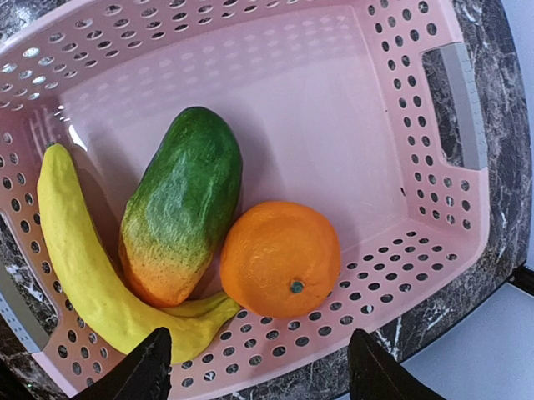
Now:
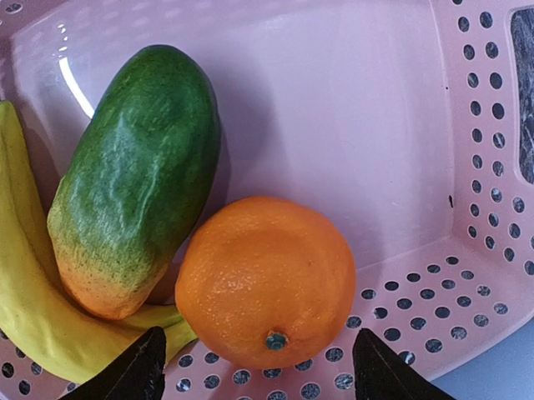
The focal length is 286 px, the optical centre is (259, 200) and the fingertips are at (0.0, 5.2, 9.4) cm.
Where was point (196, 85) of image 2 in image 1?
[227, 132]
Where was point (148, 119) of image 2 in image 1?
[204, 155]
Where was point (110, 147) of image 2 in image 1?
[178, 174]
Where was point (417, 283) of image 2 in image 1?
[387, 253]
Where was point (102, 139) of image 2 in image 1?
[173, 169]
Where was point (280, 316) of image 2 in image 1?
[297, 268]
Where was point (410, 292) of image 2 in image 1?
[383, 259]
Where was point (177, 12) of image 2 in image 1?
[195, 79]
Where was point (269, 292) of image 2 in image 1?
[289, 252]
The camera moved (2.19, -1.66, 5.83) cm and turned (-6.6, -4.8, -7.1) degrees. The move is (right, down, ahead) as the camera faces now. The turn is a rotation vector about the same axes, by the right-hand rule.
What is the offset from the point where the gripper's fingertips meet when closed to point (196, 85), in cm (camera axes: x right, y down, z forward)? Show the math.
Same point in image 1: (227, 132)
Lens distortion: small
Corrected for the turn = (227, 132) rotated by (6.6, 4.8, 7.1) degrees = (261, 94)
Parallax in x = 261 − 196 = 65 px
Pixels from centre = 261 − 259 = 2 px
Depth = (focal length × move right − pixels from centre × move ahead) / parallax = (286 × 2.19 − 2 × 5.83) / 65 = (626.34 − 11.66) / 65 = 614.68 / 65 = 9.5 cm
Right of the camera ≈ -2.2 cm
Down from the camera ≈ -4.1 cm
From the fingertips = (right, down, depth) − fingertips = (-2.2, -4.1, 9.5) − (0.0, 5.2, 9.4) = (-2.2, -9.3, 0.1) cm
Is that point where the fingertips would close? no
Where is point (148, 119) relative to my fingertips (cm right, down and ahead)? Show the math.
Same point in image 1: (204, 155)
Lens distortion: too large to triangulate
Depth ≈ 8.1 cm
Right of the camera ≈ -3.4 cm
Down from the camera ≈ -2.5 cm
From the fingertips = (right, down, depth) − fingertips = (-3.4, -2.5, 8.1) − (0.0, 5.2, 9.4) = (-3.4, -7.7, -1.3) cm
Is that point where the fingertips would close? no
